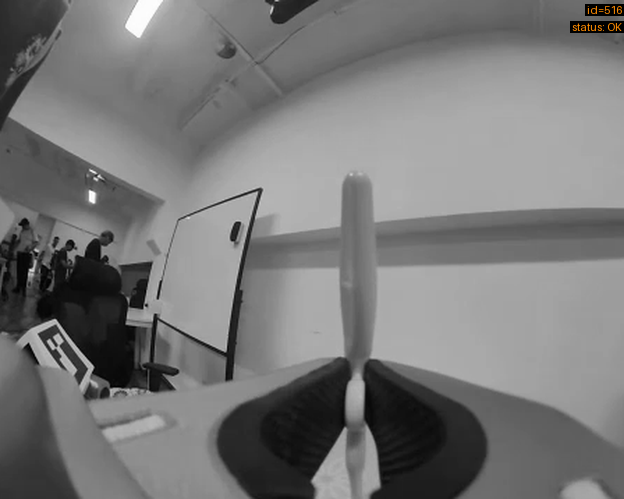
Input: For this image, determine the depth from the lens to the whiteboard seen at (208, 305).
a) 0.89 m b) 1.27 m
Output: b
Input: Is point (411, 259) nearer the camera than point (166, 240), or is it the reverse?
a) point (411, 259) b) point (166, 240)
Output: a
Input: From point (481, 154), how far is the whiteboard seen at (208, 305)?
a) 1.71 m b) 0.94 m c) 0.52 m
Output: a
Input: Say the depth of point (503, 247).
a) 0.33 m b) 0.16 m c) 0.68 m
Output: c
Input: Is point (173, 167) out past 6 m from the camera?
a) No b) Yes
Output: a
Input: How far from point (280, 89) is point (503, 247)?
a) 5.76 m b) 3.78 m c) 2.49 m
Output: c
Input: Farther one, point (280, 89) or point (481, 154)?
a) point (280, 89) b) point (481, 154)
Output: a
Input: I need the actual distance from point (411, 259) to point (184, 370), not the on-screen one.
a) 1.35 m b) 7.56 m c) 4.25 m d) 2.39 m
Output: d
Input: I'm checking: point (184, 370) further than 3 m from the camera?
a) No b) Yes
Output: a
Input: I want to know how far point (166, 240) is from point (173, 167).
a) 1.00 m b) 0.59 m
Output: a
